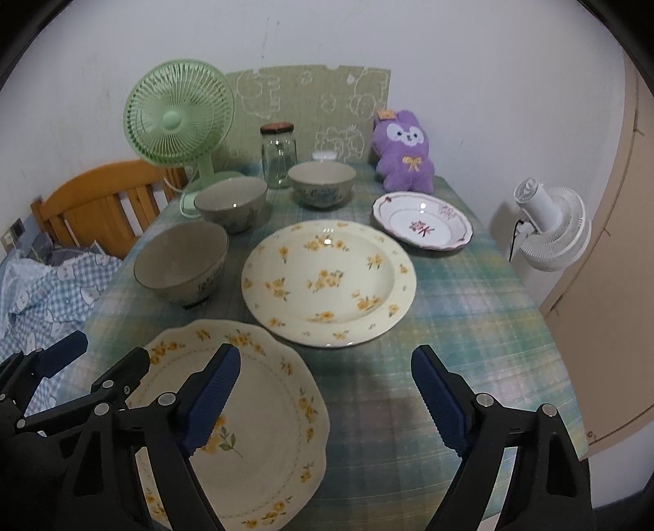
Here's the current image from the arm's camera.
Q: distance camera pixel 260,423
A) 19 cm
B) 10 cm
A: A
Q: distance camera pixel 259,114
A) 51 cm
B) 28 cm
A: A
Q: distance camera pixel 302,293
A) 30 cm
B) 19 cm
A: A
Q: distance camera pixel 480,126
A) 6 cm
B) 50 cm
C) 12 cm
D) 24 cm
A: B
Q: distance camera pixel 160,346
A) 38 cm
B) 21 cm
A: B
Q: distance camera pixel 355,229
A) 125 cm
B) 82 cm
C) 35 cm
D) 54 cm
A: C
